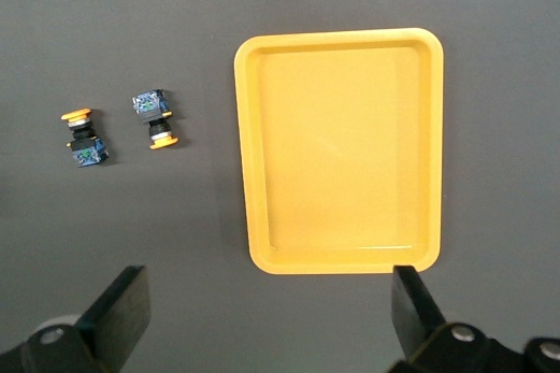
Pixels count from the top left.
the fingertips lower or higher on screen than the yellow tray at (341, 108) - lower
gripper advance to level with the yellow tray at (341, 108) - 41 cm
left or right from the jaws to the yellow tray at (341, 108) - right
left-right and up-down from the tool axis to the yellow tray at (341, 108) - right: 8 cm, up: 5 cm
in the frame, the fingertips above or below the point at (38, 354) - above
